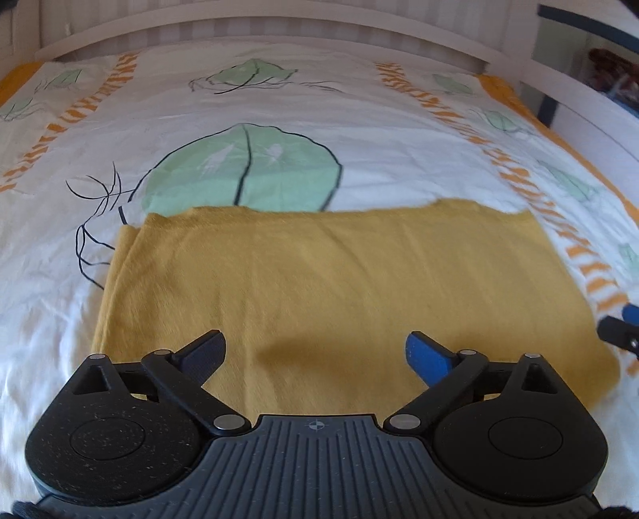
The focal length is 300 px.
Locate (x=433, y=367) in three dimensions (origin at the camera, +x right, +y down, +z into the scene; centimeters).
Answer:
(4.7, 4.1, 10.8)

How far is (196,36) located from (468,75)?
3.304 ft

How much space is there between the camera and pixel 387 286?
215 millimetres

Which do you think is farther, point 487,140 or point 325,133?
point 487,140

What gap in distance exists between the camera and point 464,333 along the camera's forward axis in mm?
190

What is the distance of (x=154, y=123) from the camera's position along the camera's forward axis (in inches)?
16.29

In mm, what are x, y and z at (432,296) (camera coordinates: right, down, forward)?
(88, 23, 211)

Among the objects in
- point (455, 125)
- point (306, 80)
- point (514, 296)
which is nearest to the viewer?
point (514, 296)

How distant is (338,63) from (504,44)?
0.816 m

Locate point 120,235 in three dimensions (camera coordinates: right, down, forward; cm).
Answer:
(-17.6, -2.8, 22.5)

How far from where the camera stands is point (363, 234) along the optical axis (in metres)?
0.252

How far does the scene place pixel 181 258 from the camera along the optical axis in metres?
0.217

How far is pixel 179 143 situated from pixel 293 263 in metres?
0.282

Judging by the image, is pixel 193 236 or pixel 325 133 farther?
pixel 325 133

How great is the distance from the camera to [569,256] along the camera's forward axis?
0.267 meters

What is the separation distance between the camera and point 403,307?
0.204 metres

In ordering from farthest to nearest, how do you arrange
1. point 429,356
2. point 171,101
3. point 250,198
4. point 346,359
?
point 171,101 > point 250,198 > point 346,359 > point 429,356

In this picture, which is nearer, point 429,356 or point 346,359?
point 429,356

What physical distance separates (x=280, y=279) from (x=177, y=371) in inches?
5.26

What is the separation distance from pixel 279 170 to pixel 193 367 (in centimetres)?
26.2

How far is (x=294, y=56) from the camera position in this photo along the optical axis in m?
0.761

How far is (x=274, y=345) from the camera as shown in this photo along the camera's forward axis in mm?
176

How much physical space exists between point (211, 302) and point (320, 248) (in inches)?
3.76
